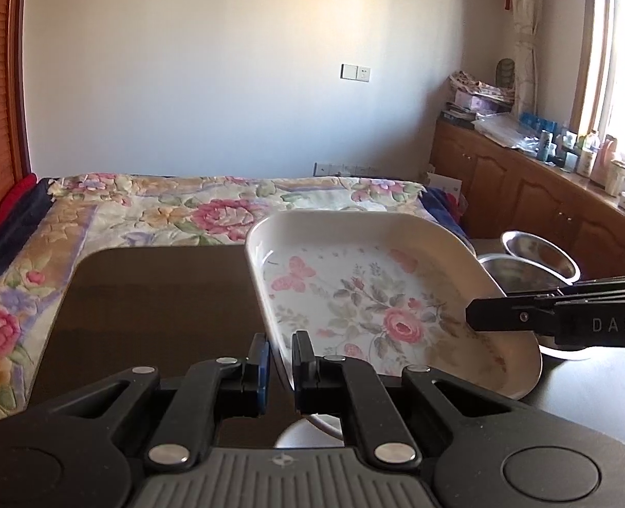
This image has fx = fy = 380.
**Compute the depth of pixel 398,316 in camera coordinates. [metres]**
Approximately 0.20m.

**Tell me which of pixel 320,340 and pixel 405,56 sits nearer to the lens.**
Pixel 320,340.

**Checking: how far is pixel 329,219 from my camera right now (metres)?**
Approximately 0.23m.

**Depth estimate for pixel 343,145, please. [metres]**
Approximately 2.18m.

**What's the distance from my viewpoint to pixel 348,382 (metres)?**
Approximately 0.09m.

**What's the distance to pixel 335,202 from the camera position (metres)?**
Approximately 1.34m.

